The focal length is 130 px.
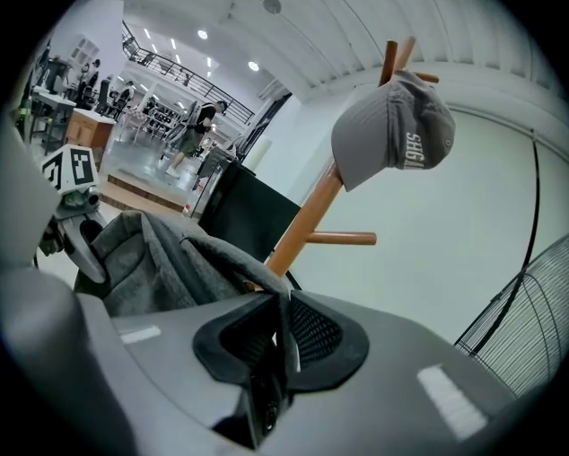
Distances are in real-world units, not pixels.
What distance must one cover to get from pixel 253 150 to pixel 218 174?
183 mm

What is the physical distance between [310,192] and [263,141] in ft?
3.184

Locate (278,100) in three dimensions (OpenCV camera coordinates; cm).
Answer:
(-28.9, -599.5, 497.2)

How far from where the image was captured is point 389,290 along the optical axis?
0.611 metres

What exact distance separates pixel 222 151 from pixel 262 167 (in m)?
0.779

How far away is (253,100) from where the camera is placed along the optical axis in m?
5.235

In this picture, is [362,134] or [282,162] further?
[282,162]

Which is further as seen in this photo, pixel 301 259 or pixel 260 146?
pixel 301 259

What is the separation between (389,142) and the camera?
12.8 centimetres

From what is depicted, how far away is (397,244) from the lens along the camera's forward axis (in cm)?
66.3

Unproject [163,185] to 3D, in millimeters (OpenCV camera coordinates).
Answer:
(-1898, -660, 1663)

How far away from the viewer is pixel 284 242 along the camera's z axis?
0.193 meters

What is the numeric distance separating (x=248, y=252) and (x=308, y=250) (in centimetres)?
63.9

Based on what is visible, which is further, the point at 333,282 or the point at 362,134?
the point at 333,282

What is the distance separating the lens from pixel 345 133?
0.137 m

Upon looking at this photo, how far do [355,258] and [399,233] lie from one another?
31.9 cm

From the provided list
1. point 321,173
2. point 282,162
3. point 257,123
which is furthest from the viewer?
point 257,123

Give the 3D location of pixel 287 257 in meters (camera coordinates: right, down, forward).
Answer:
(0.004, 0.042, 0.190)

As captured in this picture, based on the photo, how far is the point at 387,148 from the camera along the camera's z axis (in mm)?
134

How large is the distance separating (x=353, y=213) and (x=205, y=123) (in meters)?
2.709

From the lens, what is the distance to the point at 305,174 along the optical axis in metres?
1.306

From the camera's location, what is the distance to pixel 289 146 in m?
1.690

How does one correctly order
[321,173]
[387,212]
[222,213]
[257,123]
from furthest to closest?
1. [257,123]
2. [321,173]
3. [387,212]
4. [222,213]
